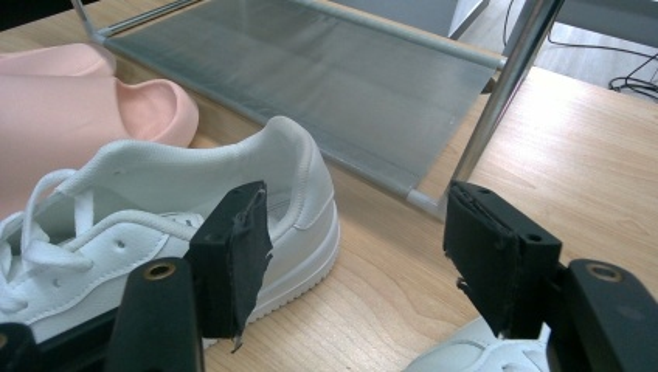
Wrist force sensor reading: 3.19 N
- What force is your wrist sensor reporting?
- My wrist force sensor reads 3.19 N.
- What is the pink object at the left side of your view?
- A slip-on slide sandal
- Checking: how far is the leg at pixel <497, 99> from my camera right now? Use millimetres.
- 183mm
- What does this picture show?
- It shows your black gripper fingers near white sneakers and pink slides beside a metal-framed rack on a wooden surface.
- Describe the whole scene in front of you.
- Footwear, including white sneakers and pink slides, sits on a light wood-grain surface next to a rack with metal tubes and a grey sheet shelf. Your two black gripper fingers reach in from the bottom of the view. Some dark cables lie on the floor in the background.
